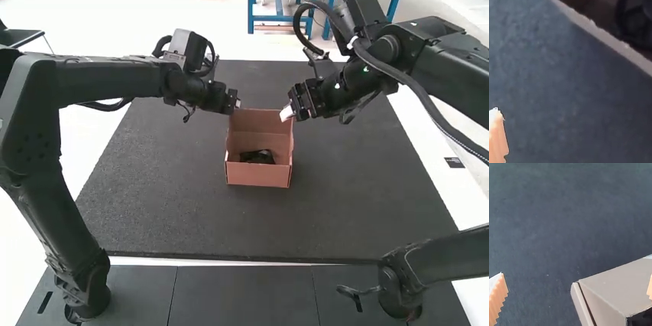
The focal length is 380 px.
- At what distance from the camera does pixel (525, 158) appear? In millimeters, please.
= 405
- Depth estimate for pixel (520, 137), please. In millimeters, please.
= 410
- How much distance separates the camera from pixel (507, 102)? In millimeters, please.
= 421
